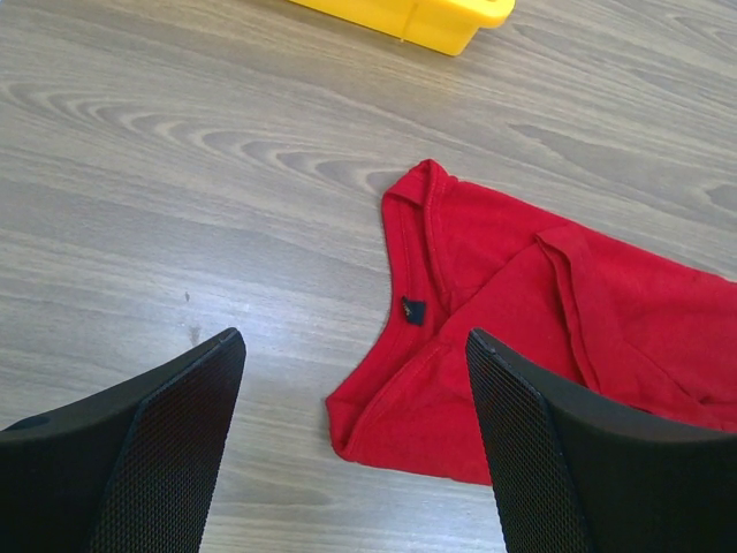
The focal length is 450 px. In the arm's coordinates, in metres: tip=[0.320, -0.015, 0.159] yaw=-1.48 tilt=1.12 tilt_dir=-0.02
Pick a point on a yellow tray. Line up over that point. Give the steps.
Yellow tray: pixel (443, 25)
Spot straight below the gripper: (310, 363)
Error right in the image ≈ 0.084 m
Error up in the image ≈ 0.235 m
Image right, in the arm's axes = (cos(yaw), sin(yaw)) = (cos(-1.48), sin(-1.48)) = (0.091, -0.996)
Image up, in the arm's axes = (-sin(yaw), cos(yaw)) = (0.996, 0.091)
Move = error right × image right + error up × image up = 0.084 × (0.091, -0.996) + 0.235 × (0.996, 0.091) = (0.242, -0.062) m
Goal = tip + move = (0.320, -0.015) + (0.242, -0.062) = (0.562, -0.077) m
Distance to move = √(0.242² + (-0.062)²) = 0.250 m
Lined up before moving (within 0.02 m)? 0.250 ≥ 0.02, so no
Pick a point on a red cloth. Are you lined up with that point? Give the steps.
Red cloth: pixel (636, 325)
Spot straight below the gripper: (310, 363)
Error right in the image ≈ 0.241 m
Error up in the image ≈ 0.028 m
Image right, in the arm's axes = (cos(yaw), sin(yaw)) = (cos(-1.48), sin(-1.48)) = (0.091, -0.996)
Image up, in the arm's axes = (-sin(yaw), cos(yaw)) = (0.996, 0.091)
Move = error right × image right + error up × image up = 0.241 × (0.091, -0.996) + 0.028 × (0.996, 0.091) = (0.050, -0.237) m
Goal = tip + move = (0.320, -0.015) + (0.050, -0.237) = (0.370, -0.252) m
Distance to move = √(0.050² + (-0.237)²) = 0.242 m
Lined up (within 0.02 m)? 0.242 ≥ 0.02, so no
